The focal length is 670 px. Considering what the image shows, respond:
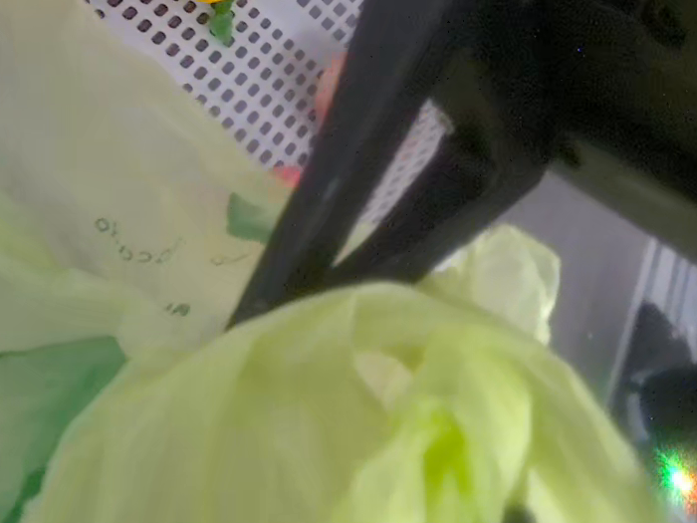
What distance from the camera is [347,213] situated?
103mm

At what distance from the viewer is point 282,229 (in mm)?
100

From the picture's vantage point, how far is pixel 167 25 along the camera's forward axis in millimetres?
404

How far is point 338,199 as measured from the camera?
98 millimetres

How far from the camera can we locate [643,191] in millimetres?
119

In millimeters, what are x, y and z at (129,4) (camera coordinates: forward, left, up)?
(393, 119, 138)

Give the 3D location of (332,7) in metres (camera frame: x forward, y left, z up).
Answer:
(0.441, 0.009, 0.160)

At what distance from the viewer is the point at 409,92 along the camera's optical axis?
97 millimetres

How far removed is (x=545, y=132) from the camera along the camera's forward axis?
0.435 feet

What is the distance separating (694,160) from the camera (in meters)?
0.112

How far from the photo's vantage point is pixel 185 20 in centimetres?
41.1

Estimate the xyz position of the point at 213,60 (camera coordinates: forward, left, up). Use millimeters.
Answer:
(421, 79, 118)
